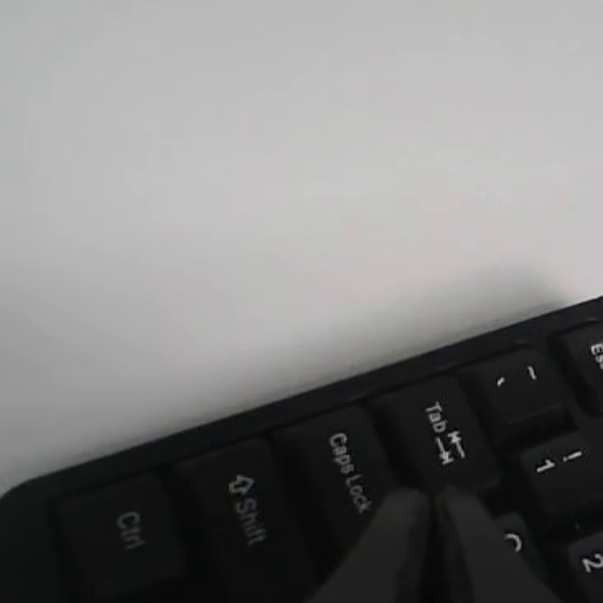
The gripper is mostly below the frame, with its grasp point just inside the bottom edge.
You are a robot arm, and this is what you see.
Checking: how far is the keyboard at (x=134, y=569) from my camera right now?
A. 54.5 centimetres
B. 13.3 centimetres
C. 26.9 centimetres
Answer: B.
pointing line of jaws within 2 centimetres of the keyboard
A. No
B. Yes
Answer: A.
